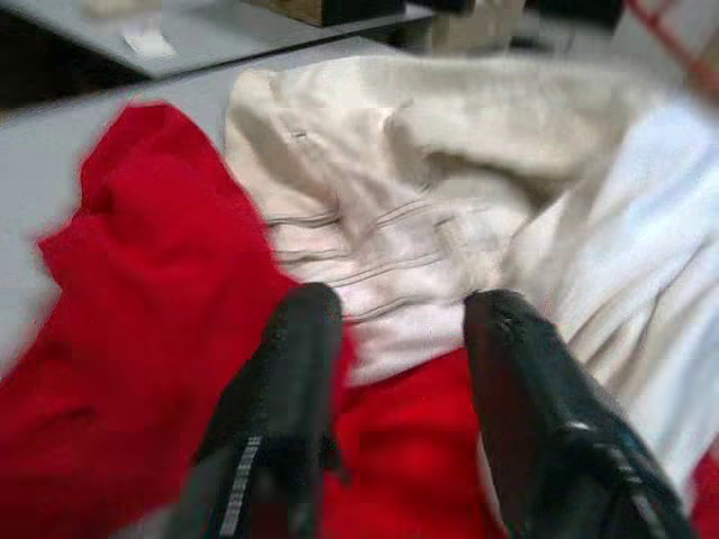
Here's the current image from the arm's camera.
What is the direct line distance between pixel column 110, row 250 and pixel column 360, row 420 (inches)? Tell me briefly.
Straight line: 5 inches.
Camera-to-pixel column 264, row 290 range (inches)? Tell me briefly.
Roughly 8 inches.
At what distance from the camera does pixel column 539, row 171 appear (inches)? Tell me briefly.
Depth: 12 inches.
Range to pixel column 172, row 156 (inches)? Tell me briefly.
I'd estimate 10 inches.
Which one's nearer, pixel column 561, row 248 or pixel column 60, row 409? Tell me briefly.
Pixel column 60, row 409, I think.
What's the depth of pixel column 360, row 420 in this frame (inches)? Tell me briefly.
I'd say 8 inches.
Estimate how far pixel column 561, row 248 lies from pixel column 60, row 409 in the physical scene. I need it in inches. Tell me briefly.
Just about 9 inches.
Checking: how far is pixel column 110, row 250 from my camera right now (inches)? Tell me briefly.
Maybe 8 inches.
